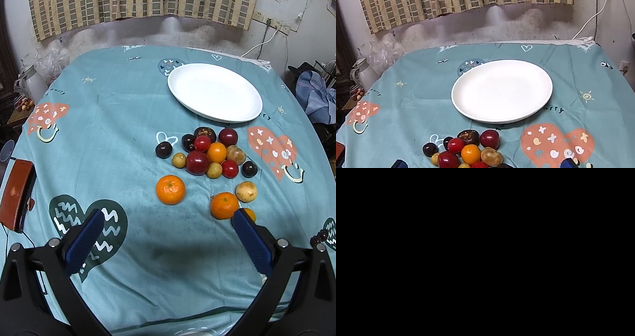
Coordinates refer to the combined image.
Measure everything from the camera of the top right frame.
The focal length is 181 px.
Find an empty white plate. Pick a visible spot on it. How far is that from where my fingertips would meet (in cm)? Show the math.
Where the fingertips would meet: pixel (487, 159), depth ≈ 12.9 cm
Empty white plate: pixel (502, 89), depth ≈ 48.2 cm
Ahead = object depth − fingertip depth = 48.2 − 12.9 = 35.3 cm
Right of the fingertips ≈ 4.5 cm
Down from the fingertips ≈ -9.1 cm
Total distance = √(ahead² + right² + down²) = √(35.3² + 4.5² + (-9.1)²) = 36.7 cm
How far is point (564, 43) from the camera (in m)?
0.63
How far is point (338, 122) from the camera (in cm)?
161.1
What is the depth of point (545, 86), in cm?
43.3
